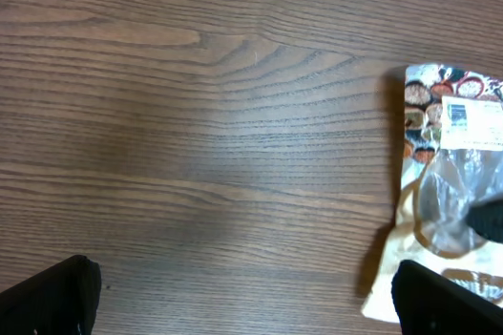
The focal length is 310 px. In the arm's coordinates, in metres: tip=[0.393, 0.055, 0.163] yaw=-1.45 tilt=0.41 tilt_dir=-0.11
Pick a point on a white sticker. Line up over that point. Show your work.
White sticker: pixel (471, 122)
Going straight down, the gripper lands at: (222, 192)
Error right in the image ≈ 0.203 m
Error up in the image ≈ 0.062 m
Image right, in the arm's axes = (cos(yaw), sin(yaw)) = (cos(-1.45), sin(-1.45)) = (0.121, -0.993)
Image up, in the arm's axes = (-sin(yaw), cos(yaw)) = (0.993, 0.121)
Move = error right * image right + error up * image up = 0.203 * (0.121, -0.993) + 0.062 * (0.993, 0.121) = (0.086, -0.194) m
Target = tip + move = (0.393, 0.055) + (0.086, -0.194) = (0.479, -0.139) m
Length of the move = sqrt(0.086^2 + (-0.194)^2) = 0.212 m
Lined up before the move (within 0.02 m)? 0.212 >= 0.02, so no
